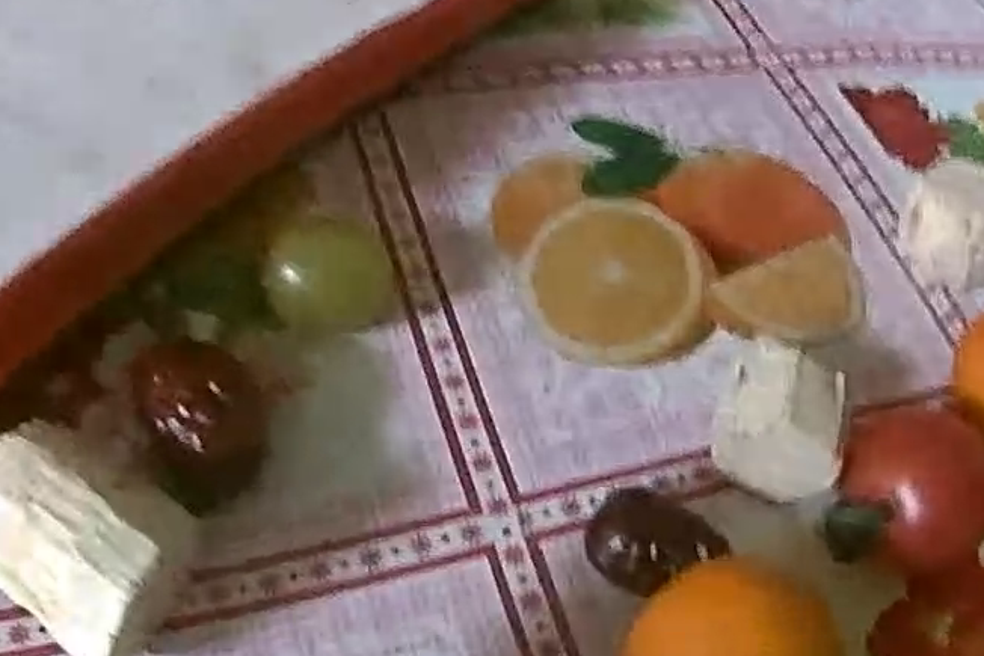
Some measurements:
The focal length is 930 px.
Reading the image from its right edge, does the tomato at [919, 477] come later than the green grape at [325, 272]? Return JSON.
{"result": "no"}

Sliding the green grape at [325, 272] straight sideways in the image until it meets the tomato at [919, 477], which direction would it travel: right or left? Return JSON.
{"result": "right"}

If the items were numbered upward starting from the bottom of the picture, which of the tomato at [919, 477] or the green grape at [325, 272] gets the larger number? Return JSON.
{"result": "the green grape"}

